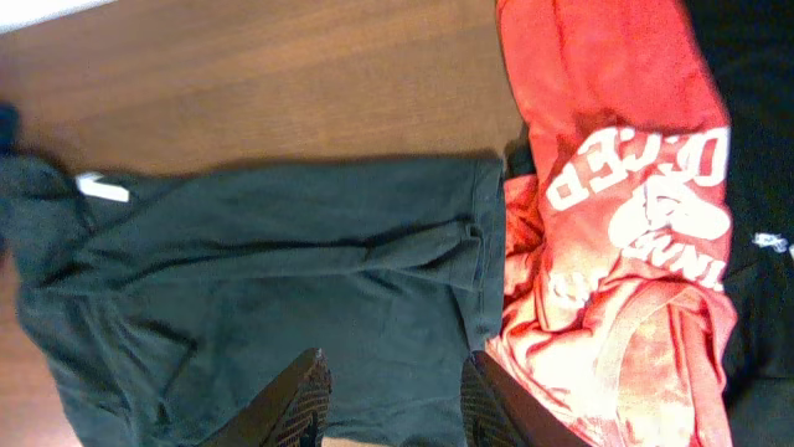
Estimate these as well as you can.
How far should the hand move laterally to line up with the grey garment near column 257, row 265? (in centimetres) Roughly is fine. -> left by 16 centimetres
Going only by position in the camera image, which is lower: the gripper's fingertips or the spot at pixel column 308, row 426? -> the spot at pixel column 308, row 426
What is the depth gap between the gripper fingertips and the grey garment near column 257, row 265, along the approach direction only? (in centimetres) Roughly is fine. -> 33 centimetres
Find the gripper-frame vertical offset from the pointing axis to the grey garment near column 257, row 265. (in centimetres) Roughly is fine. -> down by 17 centimetres
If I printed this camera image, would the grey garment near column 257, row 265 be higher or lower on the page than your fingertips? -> higher
